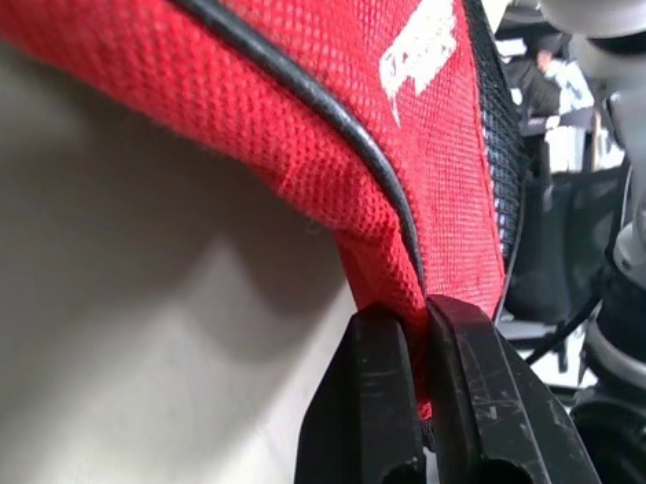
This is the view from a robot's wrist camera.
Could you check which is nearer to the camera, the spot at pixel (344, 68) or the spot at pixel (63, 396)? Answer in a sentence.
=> The closer one is the spot at pixel (344, 68).
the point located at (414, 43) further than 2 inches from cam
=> Yes
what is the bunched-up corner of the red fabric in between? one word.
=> jaws
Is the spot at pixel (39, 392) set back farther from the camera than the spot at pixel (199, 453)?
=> No
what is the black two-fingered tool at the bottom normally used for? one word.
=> gripping
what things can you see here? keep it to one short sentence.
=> a red mesh fabric item with black piping, a black gripper, a pale surface, and a cluttered room with robot parts in the background.
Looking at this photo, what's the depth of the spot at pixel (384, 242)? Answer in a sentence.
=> That's 3.0 inches.
